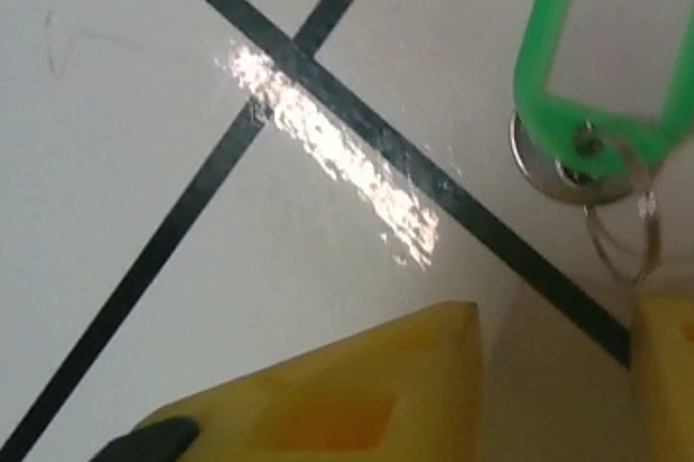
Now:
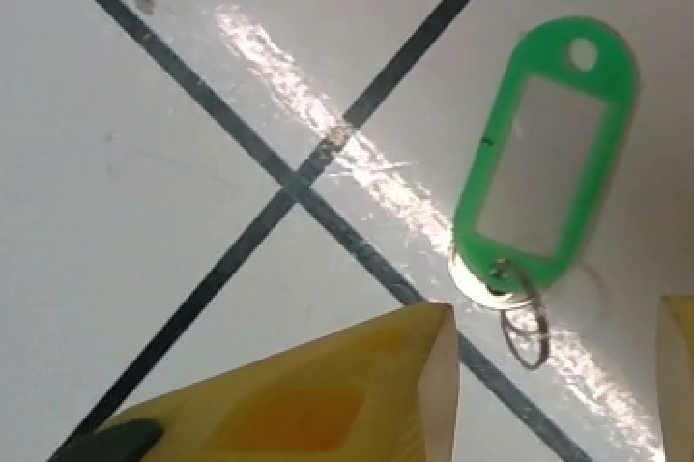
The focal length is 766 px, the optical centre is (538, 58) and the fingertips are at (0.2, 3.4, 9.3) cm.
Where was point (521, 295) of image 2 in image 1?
[614, 179]
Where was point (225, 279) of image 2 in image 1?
[206, 198]
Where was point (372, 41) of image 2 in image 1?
out of view
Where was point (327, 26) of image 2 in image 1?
out of view
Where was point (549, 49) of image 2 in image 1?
out of view
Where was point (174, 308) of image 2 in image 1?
[144, 243]
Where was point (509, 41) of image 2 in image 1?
out of view
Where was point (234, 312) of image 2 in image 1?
[220, 243]
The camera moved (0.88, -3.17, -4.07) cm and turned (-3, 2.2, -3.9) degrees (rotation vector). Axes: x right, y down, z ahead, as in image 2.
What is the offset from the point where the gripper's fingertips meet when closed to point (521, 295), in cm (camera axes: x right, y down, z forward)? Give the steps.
Same point in image 1: (614, 179)
Lens distortion: small
With the camera's turn undone = (614, 179) rotated by (3, -2.2, 3.9) degrees = (577, 142)
Disparity in y = 142 - 295 = -153 px
Pixels from centre = 142 - 58 = 84 px
Depth = (focal length * move down - pixels from centre * move ahead) / disparity = (766 * (-3.17) - 84 * (-4.07)) / (-153) = (-2428.22 - (-341.88)) / (-153) = -2086.34 / (-153) = 13.6 cm
Right of the camera = (x - centre x) * depth / focal length = (521 - 538) * 13.6 / 766 = -0.3 cm
Down from the camera = (y - centre y) * depth / focal length = (295 - 58) * 13.6 / 766 = 4.2 cm
From the fingertips = (right, down, depth) - fingertips = (-0.3, 4.2, 13.6) - (0.2, 3.4, 9.3) = (-0.5, 0.8, 4.3) cm
If I closed now, would that point be between the fingertips? no
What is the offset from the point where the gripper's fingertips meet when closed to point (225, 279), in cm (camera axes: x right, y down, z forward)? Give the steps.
Same point in image 1: (206, 198)
Lens distortion: small
With the camera's turn undone = (206, 198) rotated by (3, -2.2, 3.9) degrees = (166, 135)
Disparity in y = 135 - 279 = -144 px
Pixels from centre = 135 - 58 = 77 px
Depth = (focal length * move down - pixels from centre * move ahead) / disparity = (766 * (-3.17) - 77 * (-4.07)) / (-144) = (-2428.22 - (-313.39)) / (-144) = -2114.83 / (-144) = 14.7 cm
Right of the camera = (x - centre x) * depth / focal length = (225 - 538) * 14.7 / 766 = -6.0 cm
Down from the camera = (y - centre y) * depth / focal length = (279 - 58) * 14.7 / 766 = 4.2 cm
From the fingertips = (right, down, depth) - fingertips = (-6.0, 4.2, 14.7) - (0.2, 3.4, 9.3) = (-6.2, 0.8, 5.4) cm
If I closed now, would that point be between the fingertips? no
